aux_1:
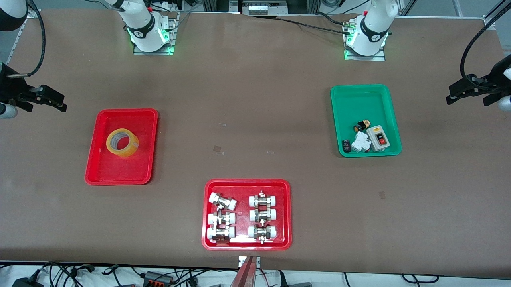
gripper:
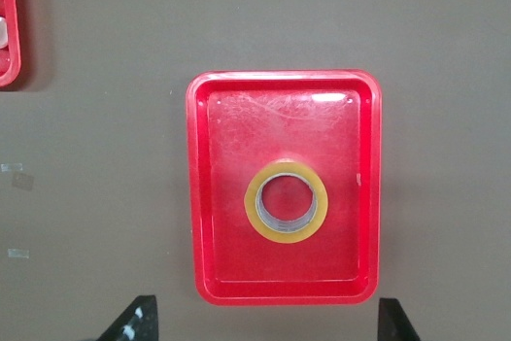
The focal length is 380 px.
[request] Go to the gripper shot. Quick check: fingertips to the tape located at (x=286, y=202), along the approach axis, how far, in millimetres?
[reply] 390
